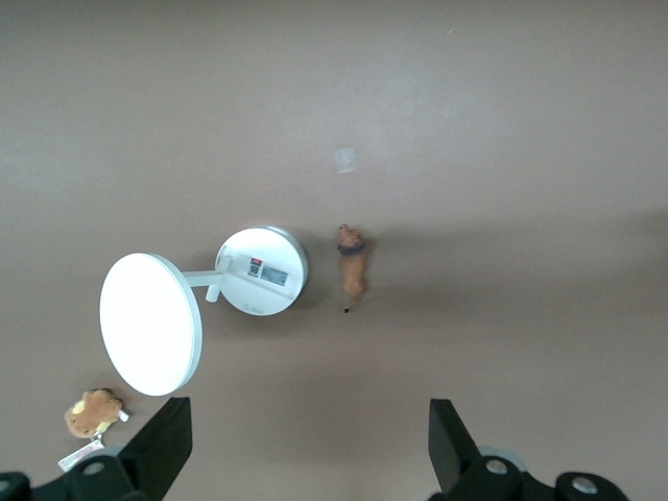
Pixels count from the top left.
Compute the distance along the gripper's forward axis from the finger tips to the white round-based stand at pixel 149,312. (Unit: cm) 15.8
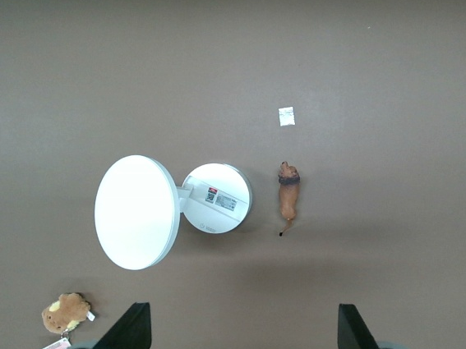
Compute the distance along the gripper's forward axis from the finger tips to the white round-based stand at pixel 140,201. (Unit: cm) 15.9
